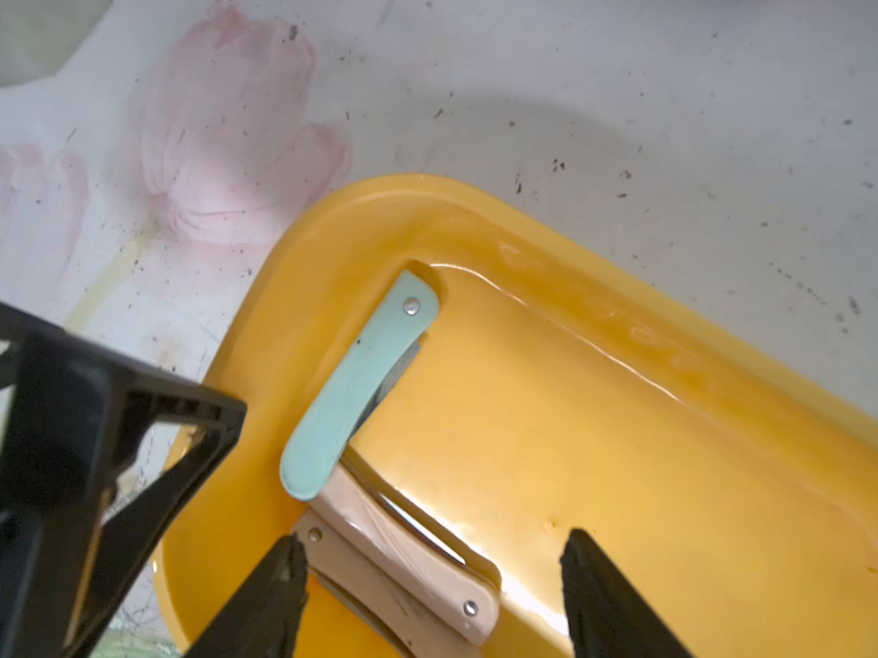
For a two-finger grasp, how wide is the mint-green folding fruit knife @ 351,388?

~2.2cm

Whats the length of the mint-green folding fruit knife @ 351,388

~9.9cm

